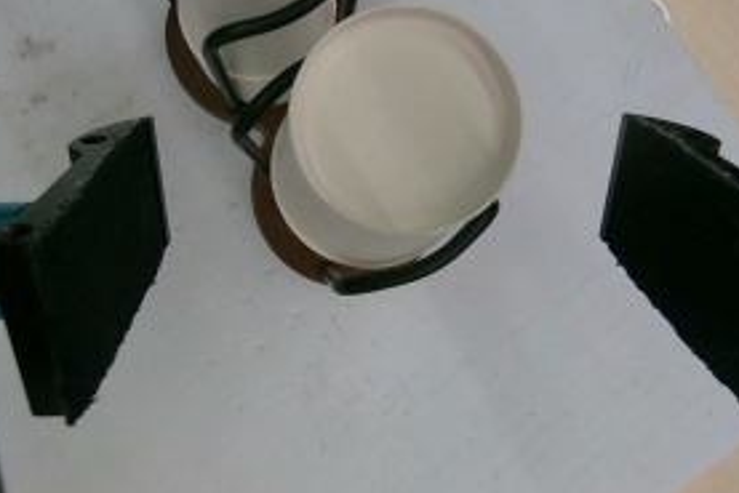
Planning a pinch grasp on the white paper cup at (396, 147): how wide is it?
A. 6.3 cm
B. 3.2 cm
A
